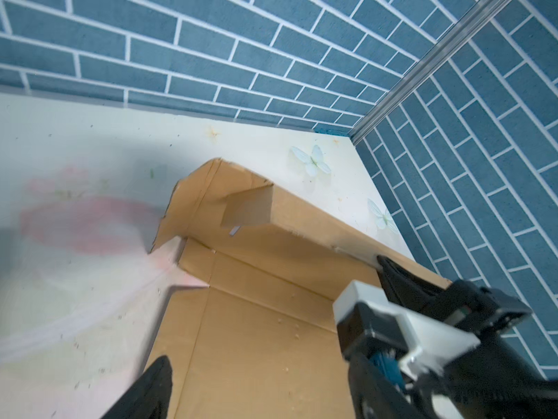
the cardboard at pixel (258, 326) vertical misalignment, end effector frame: down 0.18 metres
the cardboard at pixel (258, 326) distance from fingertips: 0.25 metres
